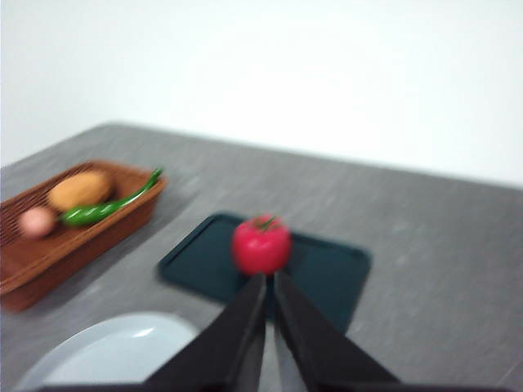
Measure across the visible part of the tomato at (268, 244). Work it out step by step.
Real size ~ 7.6 cm
Edges: (231, 246), (291, 243)
Size in pixels = sqrt((291 - 231)**2 + (246 - 243)**2) = 60 px
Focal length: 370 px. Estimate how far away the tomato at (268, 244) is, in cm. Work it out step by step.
Distance = focal length * real size / size in pixels = 370 * 7.6 / 60 = 46.9 cm
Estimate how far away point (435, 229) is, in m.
0.57
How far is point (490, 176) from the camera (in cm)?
68.4
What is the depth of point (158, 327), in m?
0.42
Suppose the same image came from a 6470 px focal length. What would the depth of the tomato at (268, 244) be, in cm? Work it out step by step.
Distance = focal length * real size / size in pixels = 6470 * 7.6 / 60 = 819.5 cm
